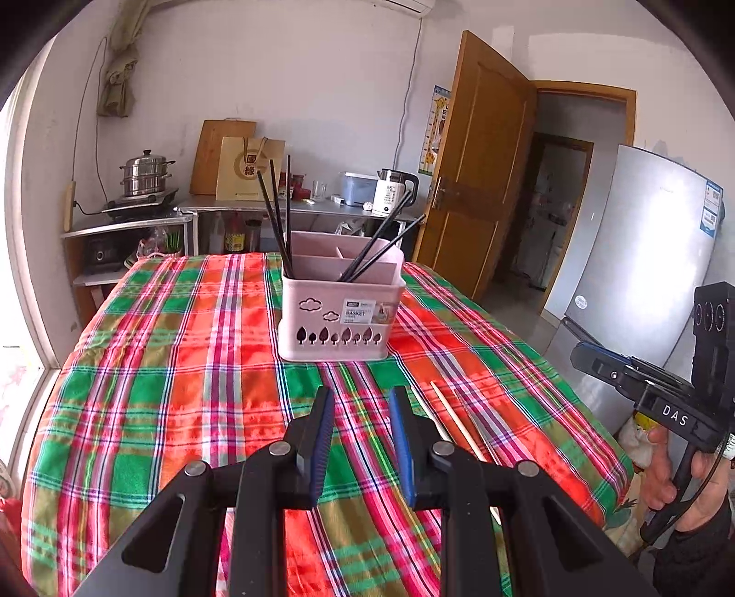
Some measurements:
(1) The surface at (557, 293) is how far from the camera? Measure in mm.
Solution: Roughly 2448 mm.
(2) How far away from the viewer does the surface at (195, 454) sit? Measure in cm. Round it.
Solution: Roughly 20 cm from the viewpoint.
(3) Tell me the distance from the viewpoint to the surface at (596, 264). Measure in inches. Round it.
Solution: It's about 31 in away.
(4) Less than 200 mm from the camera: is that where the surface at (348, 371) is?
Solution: Nope.
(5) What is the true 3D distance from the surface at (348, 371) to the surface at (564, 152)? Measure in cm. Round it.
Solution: ~371 cm
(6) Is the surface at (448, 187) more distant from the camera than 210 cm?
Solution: Nope.
